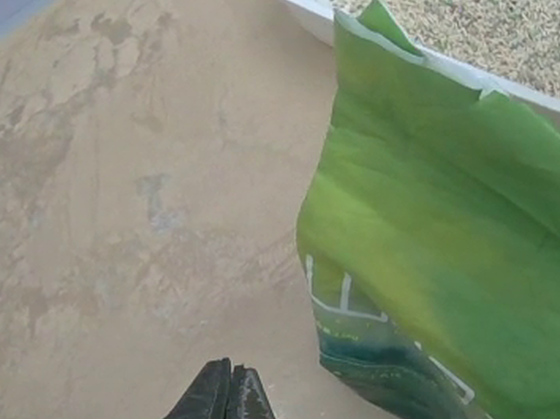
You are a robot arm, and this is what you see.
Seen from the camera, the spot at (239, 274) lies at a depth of 487 mm.
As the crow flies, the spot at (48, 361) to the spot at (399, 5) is 416 mm.
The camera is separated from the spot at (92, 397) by 476 mm.
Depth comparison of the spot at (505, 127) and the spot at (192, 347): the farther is the spot at (192, 347).
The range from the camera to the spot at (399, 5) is 533 mm.
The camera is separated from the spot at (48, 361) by 496 mm.
